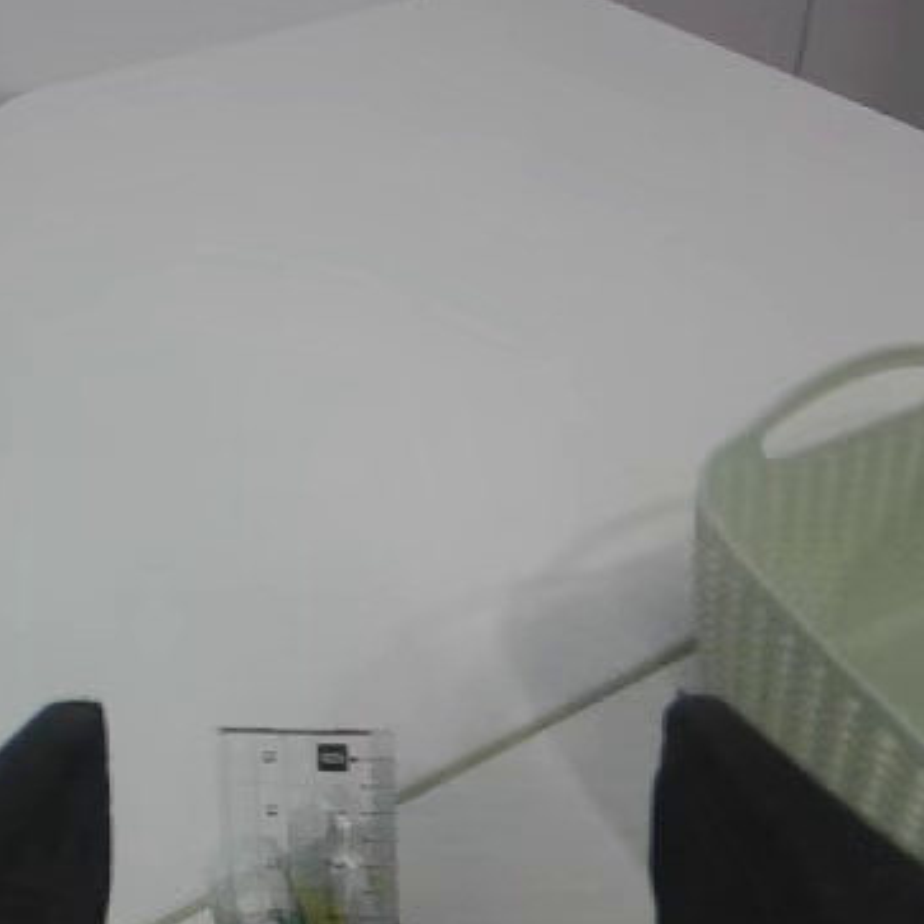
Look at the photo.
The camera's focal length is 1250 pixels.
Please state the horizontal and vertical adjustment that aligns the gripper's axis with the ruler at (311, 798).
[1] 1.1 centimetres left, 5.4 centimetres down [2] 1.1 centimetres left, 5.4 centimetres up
[1]
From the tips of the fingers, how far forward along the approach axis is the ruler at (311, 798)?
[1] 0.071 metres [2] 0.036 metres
[1]
